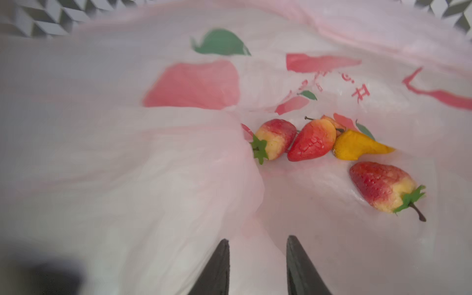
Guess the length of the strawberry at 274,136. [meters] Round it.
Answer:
close to 0.07 meters
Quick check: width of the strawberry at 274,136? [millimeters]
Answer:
48 millimeters or so.
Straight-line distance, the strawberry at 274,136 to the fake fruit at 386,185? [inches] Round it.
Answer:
~6 inches
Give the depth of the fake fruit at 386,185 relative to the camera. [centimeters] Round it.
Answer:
Roughly 19 centimeters from the viewpoint.
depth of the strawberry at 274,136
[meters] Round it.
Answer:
Maybe 0.23 meters.
